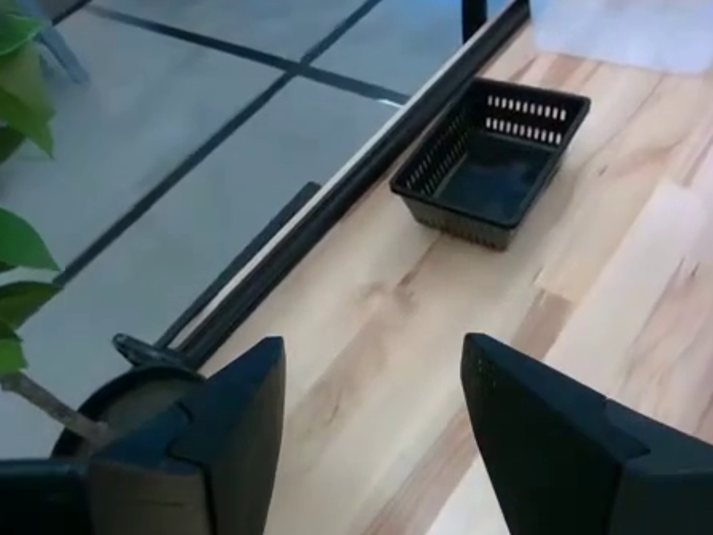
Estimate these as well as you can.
Question: Give me the range from the camera to the surface at (x=473, y=101).
(A) 1.0 m
(B) 0.5 m
(C) 0.3 m
Answer: B

Question: What is the depth value of the surface at (x=58, y=284)?
(A) 0.6 m
(B) 1.8 m
(C) 3.2 m
(D) 1.0 m
Answer: B

Question: Is the surface at (x=570, y=166) in excess of 0.3 m from the lens?
(A) Yes
(B) No
Answer: A

